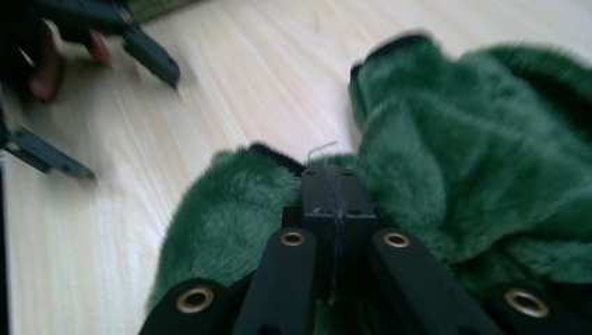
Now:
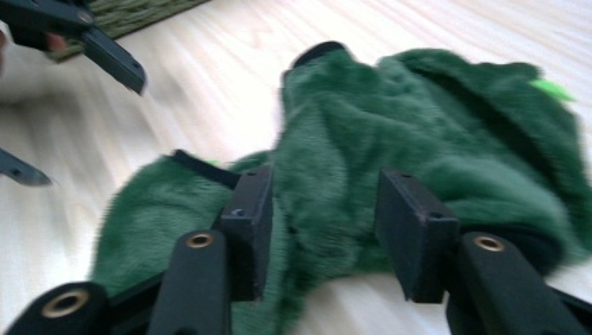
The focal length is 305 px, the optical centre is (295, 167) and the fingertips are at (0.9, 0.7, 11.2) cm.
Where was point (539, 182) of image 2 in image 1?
out of view
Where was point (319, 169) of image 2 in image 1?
[415, 178]
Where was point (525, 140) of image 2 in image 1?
out of view
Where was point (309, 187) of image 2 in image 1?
[404, 199]
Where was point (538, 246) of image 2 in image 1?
out of view
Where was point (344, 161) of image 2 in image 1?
[440, 169]
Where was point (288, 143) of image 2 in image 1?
[376, 144]
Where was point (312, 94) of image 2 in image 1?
[396, 92]
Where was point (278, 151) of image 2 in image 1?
[366, 153]
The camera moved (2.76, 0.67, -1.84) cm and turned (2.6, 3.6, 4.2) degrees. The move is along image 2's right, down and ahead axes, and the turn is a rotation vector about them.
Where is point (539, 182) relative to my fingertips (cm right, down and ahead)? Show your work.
In image 1: out of view, so can't triangulate
Depth ≈ 15.1 cm
Right of the camera = (x - centre x) × depth / focal length = (539 - 295) × 15.1 / 305 = 12.1 cm
Down from the camera = (y - centre y) × depth / focal length = (182 - 167) × 15.1 / 305 = 0.7 cm
From the fingertips = (right, down, depth) - fingertips = (12.1, 0.7, 15.1) - (0.9, 0.7, 11.2) = (11.2, 0.0, 3.9) cm
Between the fingers? no
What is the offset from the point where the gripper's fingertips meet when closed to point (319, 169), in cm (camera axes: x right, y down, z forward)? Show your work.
In image 1: (415, 178)
Lens distortion: small
Corrected for the turn = (415, 178) rotated by (-2.6, -3.6, -4.2) degrees = (395, 184)
Shift in x = 395 - 319 = 76 px
Pixels from centre = 395 - 295 = 100 px
Depth = (focal length × move right - pixels from centre × move ahead) / shift = (305 × 2.76 - 100 × (-1.84)) / 76 = (841.8 - (-184)) / 76 = 1025.8 / 76 = 13.5 cm
Right of the camera = (x - centre x) × depth / focal length = (319 - 295) × 13.5 / 305 = 1.1 cm
Down from the camera = (y - centre y) × depth / focal length = (169 - 167) × 13.5 / 305 = 0.1 cm
From the fingertips = (right, down, depth) - fingertips = (1.1, 0.1, 13.5) - (0.9, 0.7, 11.2) = (0.2, -0.6, 2.3) cm
Between the fingers? no
